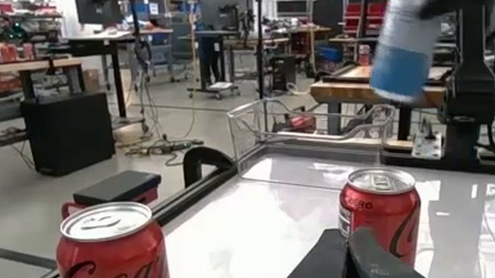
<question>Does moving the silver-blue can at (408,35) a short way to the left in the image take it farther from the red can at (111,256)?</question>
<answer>no</answer>
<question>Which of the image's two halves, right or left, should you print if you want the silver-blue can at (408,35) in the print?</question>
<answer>right</answer>
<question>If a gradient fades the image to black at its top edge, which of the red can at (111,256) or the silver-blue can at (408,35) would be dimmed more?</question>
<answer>the silver-blue can</answer>
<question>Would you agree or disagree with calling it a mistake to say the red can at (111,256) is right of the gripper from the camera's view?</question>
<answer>agree</answer>
